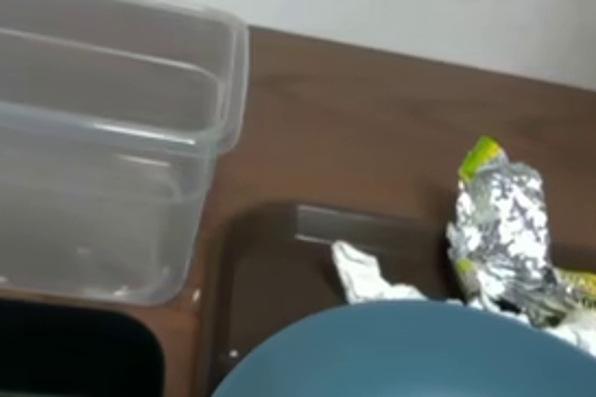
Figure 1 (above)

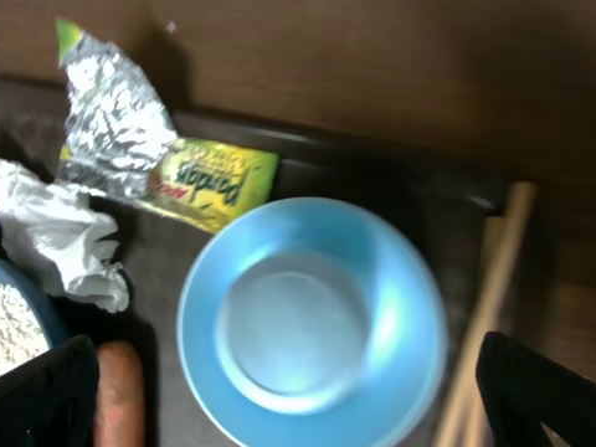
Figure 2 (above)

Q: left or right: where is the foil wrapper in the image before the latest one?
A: Right.
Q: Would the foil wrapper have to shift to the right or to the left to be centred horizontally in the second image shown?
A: Right.
